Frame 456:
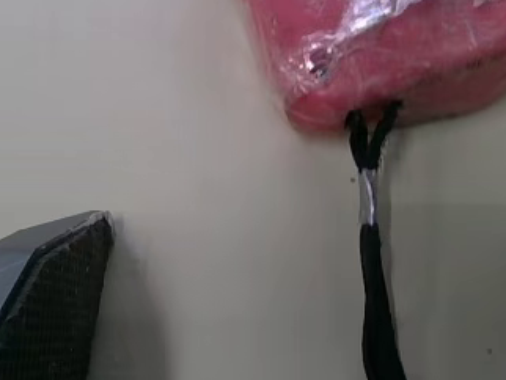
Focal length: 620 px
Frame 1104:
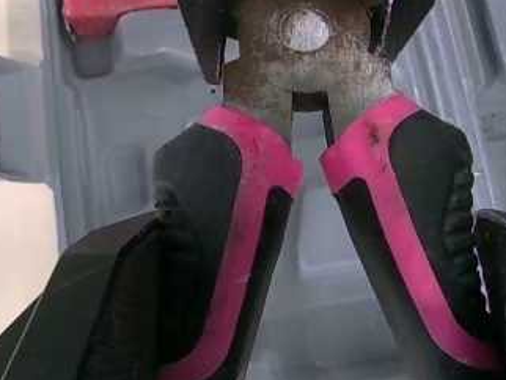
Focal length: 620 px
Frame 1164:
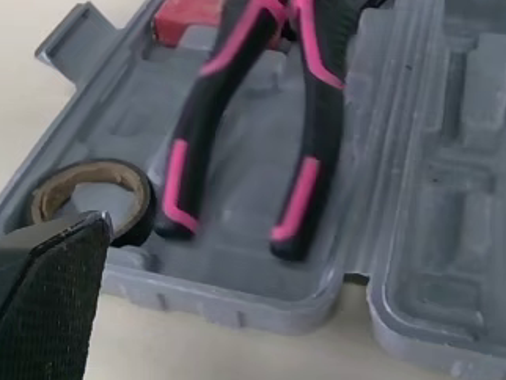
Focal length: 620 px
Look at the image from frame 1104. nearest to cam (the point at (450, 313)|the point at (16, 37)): the point at (450, 313)
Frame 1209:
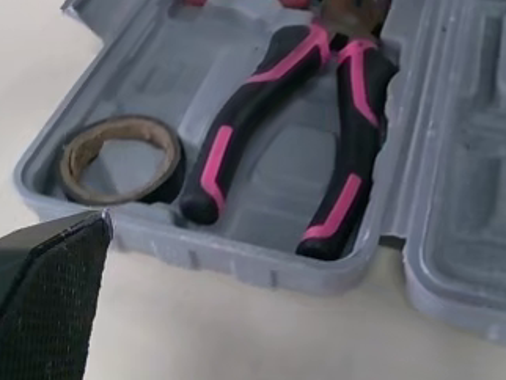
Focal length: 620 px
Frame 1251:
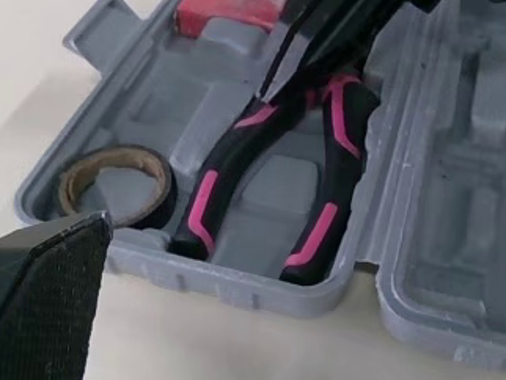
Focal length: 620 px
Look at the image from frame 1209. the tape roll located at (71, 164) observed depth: 8.4 in
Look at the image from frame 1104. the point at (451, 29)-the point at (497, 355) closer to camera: the point at (497, 355)
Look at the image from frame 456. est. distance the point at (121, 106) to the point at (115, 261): 1.2 in
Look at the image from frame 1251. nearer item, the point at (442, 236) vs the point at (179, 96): the point at (442, 236)
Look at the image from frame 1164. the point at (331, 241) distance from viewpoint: 8.0 in
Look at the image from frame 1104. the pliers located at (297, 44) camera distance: 3.9 in
